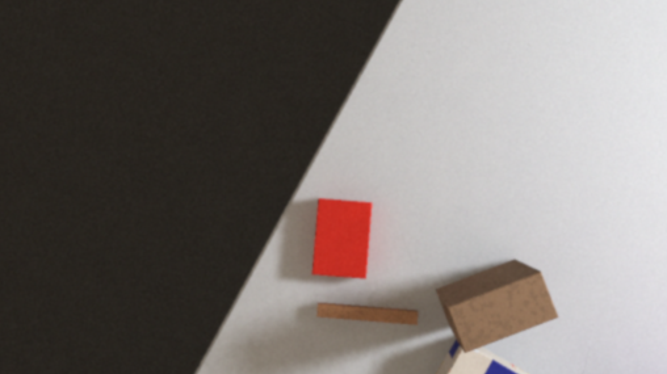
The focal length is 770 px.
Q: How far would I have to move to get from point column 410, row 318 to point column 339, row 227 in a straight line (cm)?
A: 8.4
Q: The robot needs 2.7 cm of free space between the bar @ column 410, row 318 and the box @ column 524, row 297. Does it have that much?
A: Nope
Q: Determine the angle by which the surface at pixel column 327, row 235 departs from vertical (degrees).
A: 90
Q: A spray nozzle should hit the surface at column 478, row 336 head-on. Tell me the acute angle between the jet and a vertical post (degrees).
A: 0
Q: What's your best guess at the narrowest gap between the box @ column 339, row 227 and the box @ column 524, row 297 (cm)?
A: 5.2
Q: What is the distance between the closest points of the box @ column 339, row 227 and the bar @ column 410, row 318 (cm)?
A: 2.1
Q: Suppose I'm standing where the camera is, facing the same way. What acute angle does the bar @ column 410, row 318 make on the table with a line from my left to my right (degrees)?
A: 5
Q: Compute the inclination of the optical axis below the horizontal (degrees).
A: 87
